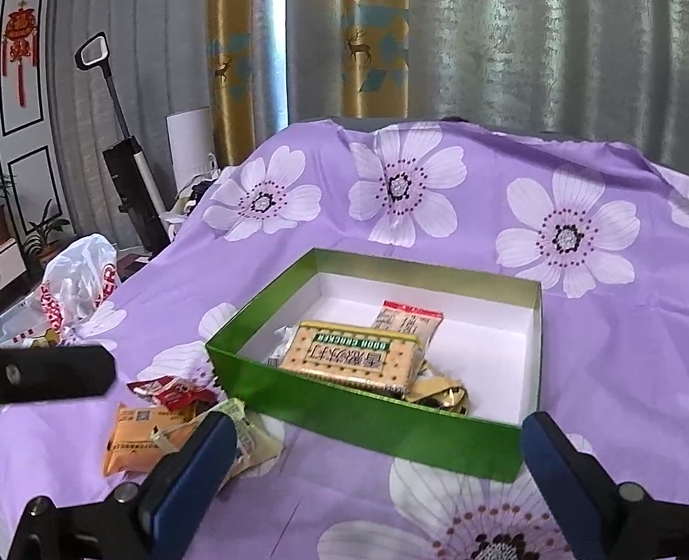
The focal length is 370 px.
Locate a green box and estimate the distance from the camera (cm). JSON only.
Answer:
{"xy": [381, 428], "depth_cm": 24.8}

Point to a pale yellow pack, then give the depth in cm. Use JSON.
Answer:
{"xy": [253, 437], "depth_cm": 26.5}

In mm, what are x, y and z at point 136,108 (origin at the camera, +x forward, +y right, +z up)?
(1350, -968, 800)

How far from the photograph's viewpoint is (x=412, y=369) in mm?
262

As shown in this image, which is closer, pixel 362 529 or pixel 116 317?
pixel 362 529

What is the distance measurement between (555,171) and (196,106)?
4.279 feet

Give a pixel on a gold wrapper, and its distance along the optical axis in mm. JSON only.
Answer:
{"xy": [441, 396], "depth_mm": 260}

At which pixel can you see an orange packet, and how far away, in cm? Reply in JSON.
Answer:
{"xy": [137, 437], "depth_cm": 25.1}

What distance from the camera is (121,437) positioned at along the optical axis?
24.9 centimetres

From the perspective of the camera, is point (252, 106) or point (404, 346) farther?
point (252, 106)

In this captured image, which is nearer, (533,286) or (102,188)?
(533,286)

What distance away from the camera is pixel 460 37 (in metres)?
0.810

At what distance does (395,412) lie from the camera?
9.13 inches

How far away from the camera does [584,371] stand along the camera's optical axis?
30.6 centimetres

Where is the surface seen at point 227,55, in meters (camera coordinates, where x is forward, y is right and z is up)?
(1.080, -0.434, 0.806)

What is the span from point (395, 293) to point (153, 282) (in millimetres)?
393

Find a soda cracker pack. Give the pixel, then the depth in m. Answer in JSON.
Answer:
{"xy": [351, 357], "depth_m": 0.272}

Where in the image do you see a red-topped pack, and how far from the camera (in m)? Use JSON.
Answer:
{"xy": [411, 318], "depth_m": 0.397}

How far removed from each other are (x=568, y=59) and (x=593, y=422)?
930 mm

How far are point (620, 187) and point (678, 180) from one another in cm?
10.6

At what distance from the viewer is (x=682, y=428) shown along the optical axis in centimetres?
21.4

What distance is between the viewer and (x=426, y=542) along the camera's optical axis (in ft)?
0.634

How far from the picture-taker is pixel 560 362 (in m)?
0.325
